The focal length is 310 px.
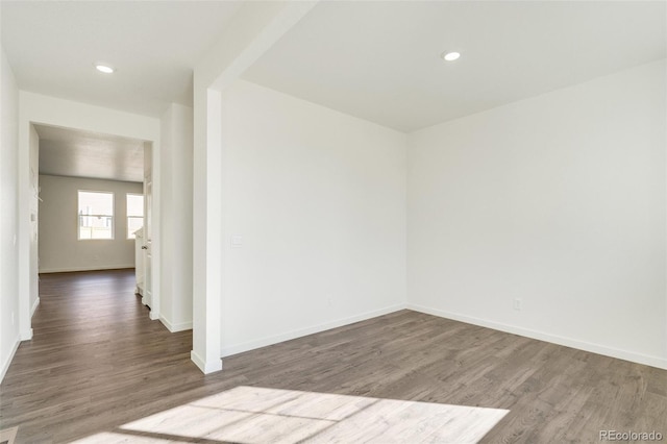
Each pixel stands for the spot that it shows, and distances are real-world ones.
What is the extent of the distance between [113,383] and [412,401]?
2380 millimetres

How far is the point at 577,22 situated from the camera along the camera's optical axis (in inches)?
90.9

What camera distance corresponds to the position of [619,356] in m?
3.04

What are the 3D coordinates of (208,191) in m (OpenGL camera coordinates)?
(-1.08, 0.27, -2.68)

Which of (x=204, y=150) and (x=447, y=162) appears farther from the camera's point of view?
(x=447, y=162)

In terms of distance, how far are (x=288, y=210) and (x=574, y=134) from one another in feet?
10.6

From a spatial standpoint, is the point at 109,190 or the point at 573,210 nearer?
the point at 573,210

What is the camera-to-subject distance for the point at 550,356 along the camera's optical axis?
3084 millimetres

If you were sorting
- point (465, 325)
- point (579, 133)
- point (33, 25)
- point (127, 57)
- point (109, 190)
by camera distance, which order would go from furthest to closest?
point (109, 190)
point (465, 325)
point (579, 133)
point (127, 57)
point (33, 25)

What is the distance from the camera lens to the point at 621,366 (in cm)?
287

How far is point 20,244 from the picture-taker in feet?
11.2

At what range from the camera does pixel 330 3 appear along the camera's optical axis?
210 cm

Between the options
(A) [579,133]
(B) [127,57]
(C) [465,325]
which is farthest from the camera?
(C) [465,325]

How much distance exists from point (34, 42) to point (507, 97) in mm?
4564

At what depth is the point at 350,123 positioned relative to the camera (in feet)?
13.9

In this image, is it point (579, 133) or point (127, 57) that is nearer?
point (127, 57)

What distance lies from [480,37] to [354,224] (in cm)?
250

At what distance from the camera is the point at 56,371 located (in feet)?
8.85

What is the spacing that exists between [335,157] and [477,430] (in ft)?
10.3

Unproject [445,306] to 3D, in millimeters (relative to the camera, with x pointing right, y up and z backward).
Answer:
(1616, -1225, -4473)

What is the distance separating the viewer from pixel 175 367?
2811 millimetres

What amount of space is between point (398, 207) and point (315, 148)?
69.5 inches

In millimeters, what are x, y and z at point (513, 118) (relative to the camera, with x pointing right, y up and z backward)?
(2197, 1268, -3791)
